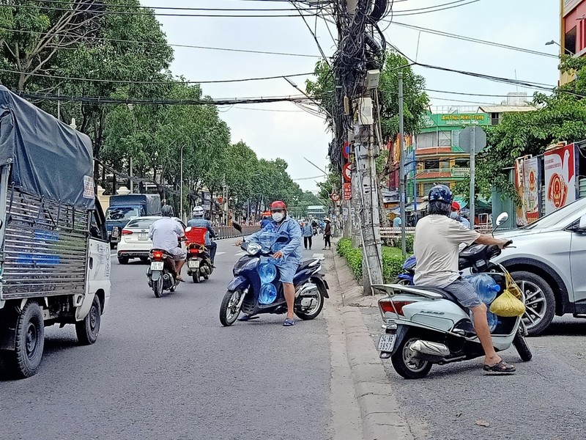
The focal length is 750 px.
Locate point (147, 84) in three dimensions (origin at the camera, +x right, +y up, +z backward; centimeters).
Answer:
(-608, 565, -3156)

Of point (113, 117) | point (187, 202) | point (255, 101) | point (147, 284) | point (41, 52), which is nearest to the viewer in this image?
point (147, 284)

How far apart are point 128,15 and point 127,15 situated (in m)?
0.04

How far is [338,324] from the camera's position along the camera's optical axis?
11.2 meters

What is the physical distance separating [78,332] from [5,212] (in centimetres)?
312

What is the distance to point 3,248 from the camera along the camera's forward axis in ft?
20.0

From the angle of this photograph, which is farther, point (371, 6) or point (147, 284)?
point (147, 284)

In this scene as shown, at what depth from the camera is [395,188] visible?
225 feet

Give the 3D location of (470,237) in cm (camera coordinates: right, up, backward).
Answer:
(153, -15, -649)

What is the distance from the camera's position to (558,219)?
9430 millimetres

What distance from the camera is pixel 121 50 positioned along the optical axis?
106 feet

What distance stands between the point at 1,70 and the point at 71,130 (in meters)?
22.8

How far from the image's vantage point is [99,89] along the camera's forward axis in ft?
103

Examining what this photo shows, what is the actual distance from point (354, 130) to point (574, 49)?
28248 mm

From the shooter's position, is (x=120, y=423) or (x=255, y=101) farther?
(x=255, y=101)

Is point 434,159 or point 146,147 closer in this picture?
point 146,147

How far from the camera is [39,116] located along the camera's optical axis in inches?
292

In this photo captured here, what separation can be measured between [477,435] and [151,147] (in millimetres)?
40116

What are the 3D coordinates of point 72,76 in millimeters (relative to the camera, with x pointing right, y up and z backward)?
(-9015, 5846, -30812)

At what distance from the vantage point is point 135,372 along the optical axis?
7.36m

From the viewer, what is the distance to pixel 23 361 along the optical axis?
6.86 metres

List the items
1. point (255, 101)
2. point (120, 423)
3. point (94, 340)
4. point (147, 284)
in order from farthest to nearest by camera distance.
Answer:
1. point (255, 101)
2. point (147, 284)
3. point (94, 340)
4. point (120, 423)

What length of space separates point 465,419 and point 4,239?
12.7 ft
